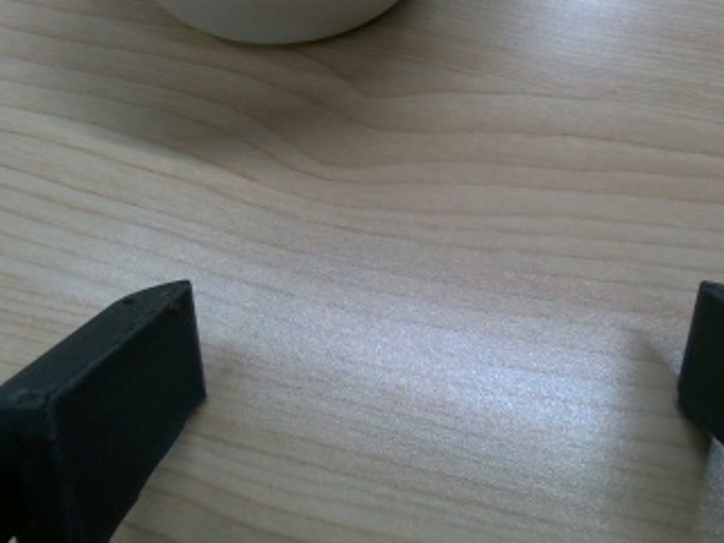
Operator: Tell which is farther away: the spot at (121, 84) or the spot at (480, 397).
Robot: The spot at (121, 84).
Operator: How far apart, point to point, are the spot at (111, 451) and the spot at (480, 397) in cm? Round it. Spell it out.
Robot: Six centimetres.
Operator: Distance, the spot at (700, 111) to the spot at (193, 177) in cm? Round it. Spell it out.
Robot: Thirteen centimetres.
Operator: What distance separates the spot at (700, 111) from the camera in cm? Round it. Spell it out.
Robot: Twelve centimetres.
